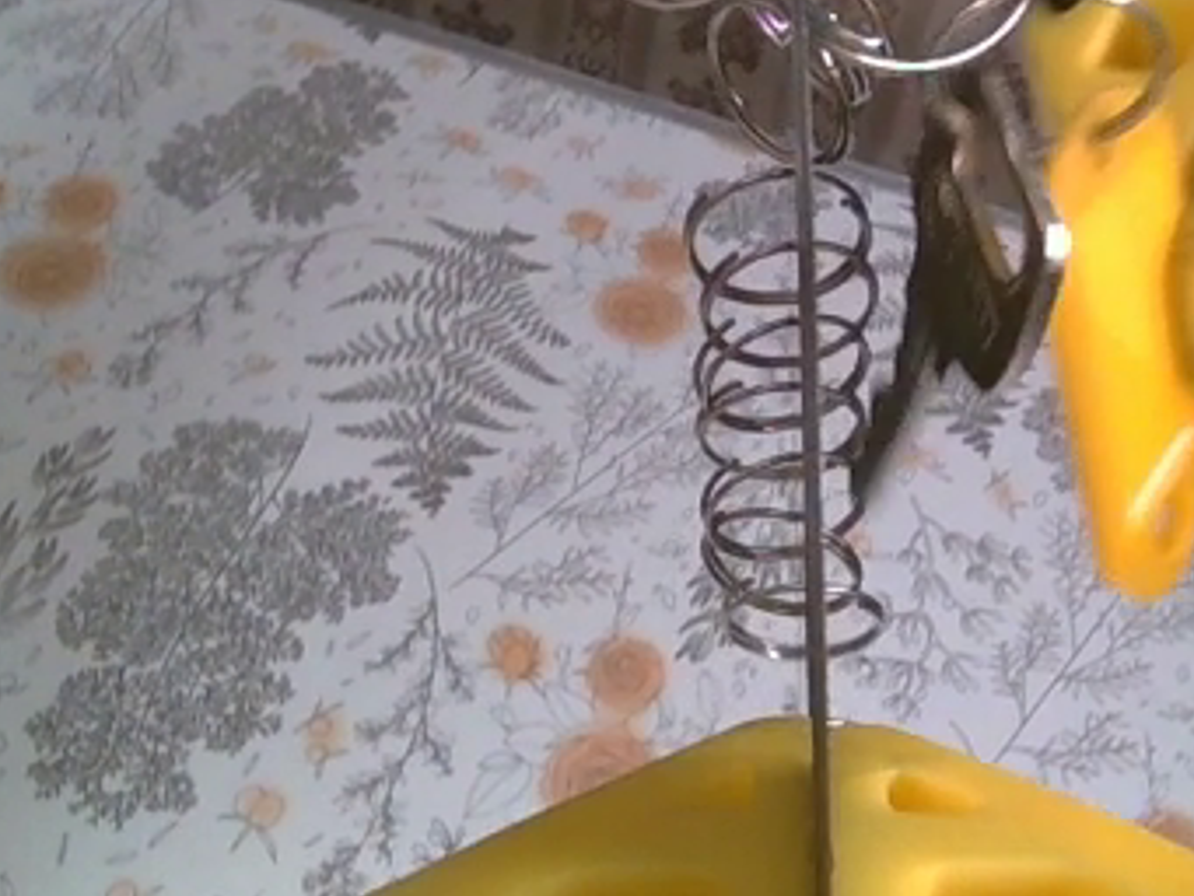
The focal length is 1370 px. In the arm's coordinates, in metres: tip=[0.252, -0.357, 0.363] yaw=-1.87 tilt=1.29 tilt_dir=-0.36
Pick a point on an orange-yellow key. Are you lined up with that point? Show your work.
Orange-yellow key: at (1139, 400)
Going straight down, the gripper lands: below the picture
Error right in the picture: about 0.026 m
Error up in the picture: about 0.032 m
Picture right, in the arm's axes = (cos(yaw), sin(yaw)) = (cos(-1.87), sin(-1.87)) = (-0.295, -0.956)
Picture up, in the arm's axes = (-sin(yaw), cos(yaw)) = (0.956, -0.295)
Move = error right * picture right + error up * picture up = 0.026 * (-0.295, -0.956) + 0.032 * (0.956, -0.295) = (0.023, -0.034) m
Goal = tip + move = (0.252, -0.357) + (0.023, -0.034) = (0.275, -0.391) m
Length of the move = sqrt(0.023^2 + (-0.034)^2) = 0.041 m
Lined up (within 0.02 m)? 0.041 >= 0.02, so no
